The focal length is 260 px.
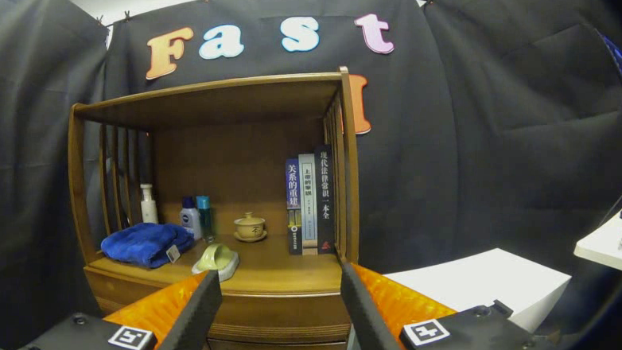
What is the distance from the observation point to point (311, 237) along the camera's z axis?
58.1 cm

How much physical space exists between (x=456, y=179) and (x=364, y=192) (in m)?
0.466

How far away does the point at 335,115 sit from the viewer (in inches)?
20.18

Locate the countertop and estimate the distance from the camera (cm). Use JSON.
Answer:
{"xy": [282, 259], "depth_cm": 55.5}

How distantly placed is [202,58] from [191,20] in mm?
315

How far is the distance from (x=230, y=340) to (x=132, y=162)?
59.3 centimetres

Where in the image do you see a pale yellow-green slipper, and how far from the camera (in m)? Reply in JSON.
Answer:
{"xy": [217, 258], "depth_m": 0.455}

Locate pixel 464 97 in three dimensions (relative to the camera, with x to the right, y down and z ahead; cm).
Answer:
(75.6, -41.6, 105.4)

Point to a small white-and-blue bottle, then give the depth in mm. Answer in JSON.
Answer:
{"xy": [190, 216], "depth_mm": 670}

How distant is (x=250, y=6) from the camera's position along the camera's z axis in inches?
40.52

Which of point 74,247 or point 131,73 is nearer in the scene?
point 74,247

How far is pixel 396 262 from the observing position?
1.115 metres

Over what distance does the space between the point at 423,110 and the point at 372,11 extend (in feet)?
2.107

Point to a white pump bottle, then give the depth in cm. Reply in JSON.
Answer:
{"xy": [149, 204], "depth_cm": 64.6}

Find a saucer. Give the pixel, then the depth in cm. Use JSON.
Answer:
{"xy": [250, 240], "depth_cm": 68.0}

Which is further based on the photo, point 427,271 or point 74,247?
point 74,247

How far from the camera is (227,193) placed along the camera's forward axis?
2.496 ft

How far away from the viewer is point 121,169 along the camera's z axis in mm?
565

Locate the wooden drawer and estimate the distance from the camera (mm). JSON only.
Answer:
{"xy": [274, 319], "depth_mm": 395}

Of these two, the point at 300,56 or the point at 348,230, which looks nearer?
the point at 348,230

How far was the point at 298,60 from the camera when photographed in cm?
104.9

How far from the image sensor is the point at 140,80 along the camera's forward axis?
1.008 m

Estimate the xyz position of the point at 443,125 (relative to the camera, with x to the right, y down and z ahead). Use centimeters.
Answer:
(62.6, -25.7, 108.8)
